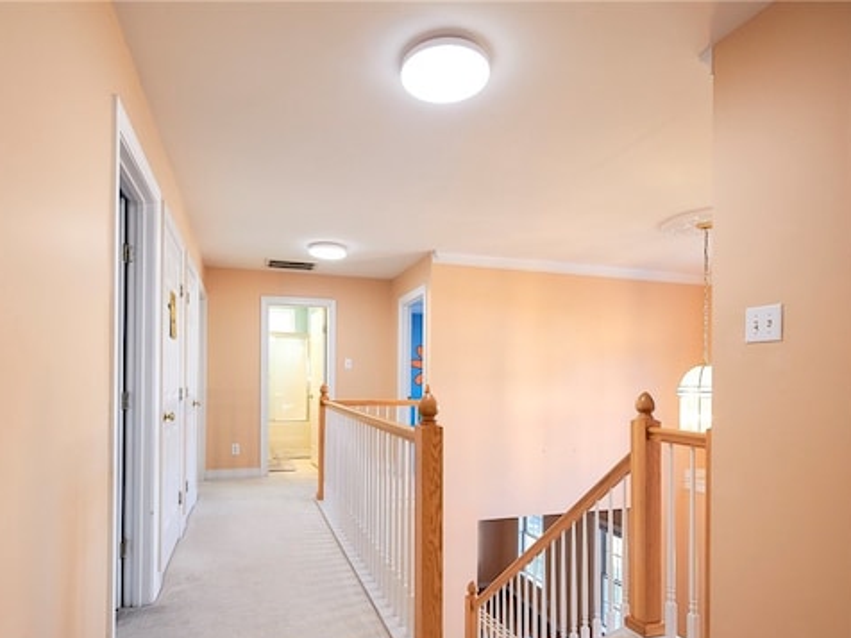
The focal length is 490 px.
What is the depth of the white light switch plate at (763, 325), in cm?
154.9
